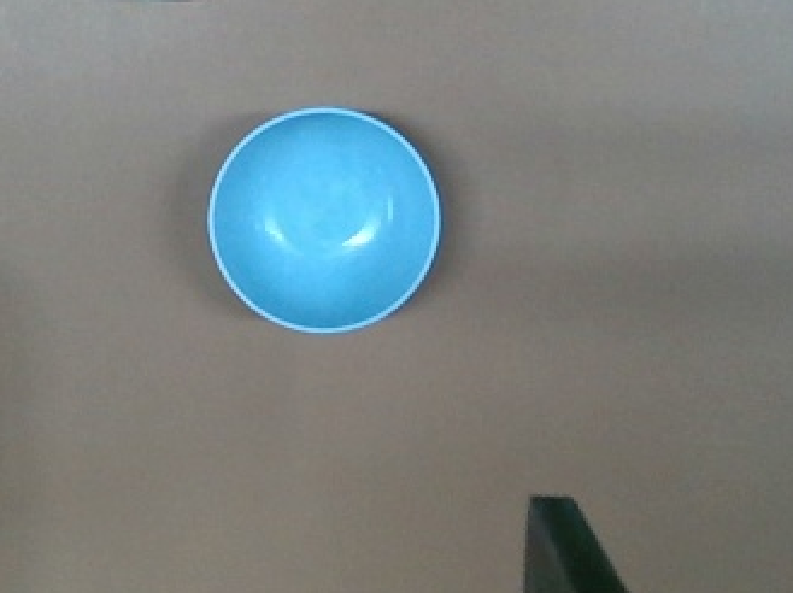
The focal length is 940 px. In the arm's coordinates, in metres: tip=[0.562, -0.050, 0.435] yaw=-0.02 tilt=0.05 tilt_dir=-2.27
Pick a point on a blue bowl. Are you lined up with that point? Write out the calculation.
Blue bowl: pixel (321, 213)
Where the gripper would land: (316, 205)
Error right in the image ≈ 0.003 m
Error up in the image ≈ -0.006 m
Image right, in the arm's axes = (cos(yaw), sin(yaw)) = (cos(-0.02), sin(-0.02)) = (1.000, -0.020)
Image up, in the arm's axes = (-sin(yaw), cos(yaw)) = (0.020, 1.000)
Move = error right * image right + error up * image up = 0.003 * (1.000, -0.020) + (-0.006) * (0.020, 1.000) = (0.003, -0.006) m
New position = tip + move = (0.562, -0.050) + (0.003, -0.006) = (0.565, -0.056) m
Length of the move = sqrt(0.003^2 + (-0.006)^2) = 0.007 m
Lined up (within 0.02 m)? 0.007 < 0.02, so yes
